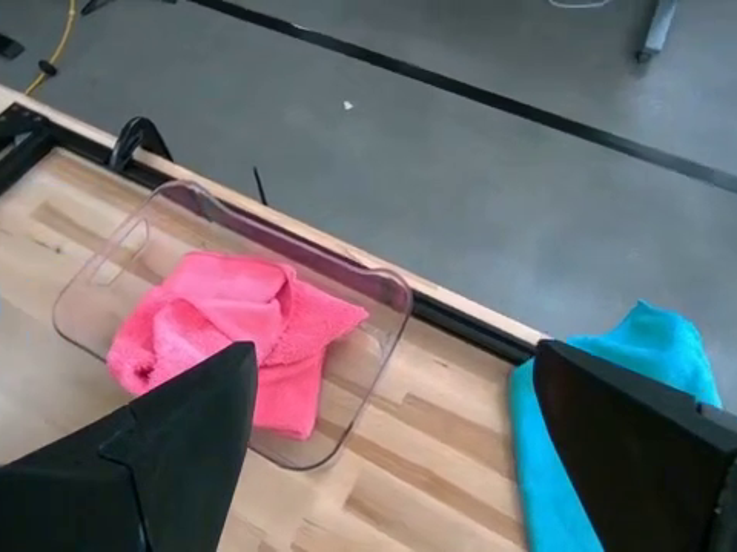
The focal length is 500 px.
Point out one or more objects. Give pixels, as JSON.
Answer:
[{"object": "clear basket", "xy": [369, 345]}]

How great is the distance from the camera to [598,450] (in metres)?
0.084

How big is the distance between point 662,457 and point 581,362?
25 millimetres

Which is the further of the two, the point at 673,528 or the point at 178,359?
the point at 178,359

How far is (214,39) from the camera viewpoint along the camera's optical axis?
6.848 feet

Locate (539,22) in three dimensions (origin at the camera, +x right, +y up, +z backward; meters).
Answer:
(0.719, 1.073, -2.115)

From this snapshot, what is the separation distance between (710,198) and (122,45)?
2.325m

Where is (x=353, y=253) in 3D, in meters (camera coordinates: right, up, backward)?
(-0.016, 0.023, -0.523)

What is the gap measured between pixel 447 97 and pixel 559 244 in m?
0.728

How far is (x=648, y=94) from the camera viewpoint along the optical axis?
1.904m

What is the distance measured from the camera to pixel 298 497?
0.415 m

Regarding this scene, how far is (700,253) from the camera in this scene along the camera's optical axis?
155.7 centimetres

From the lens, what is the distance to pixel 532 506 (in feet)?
1.337

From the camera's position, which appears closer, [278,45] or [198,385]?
[198,385]

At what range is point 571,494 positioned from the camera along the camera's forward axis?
41.2 cm

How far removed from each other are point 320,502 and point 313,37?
206.1 cm

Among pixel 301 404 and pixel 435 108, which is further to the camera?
pixel 435 108

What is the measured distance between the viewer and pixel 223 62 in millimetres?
2009
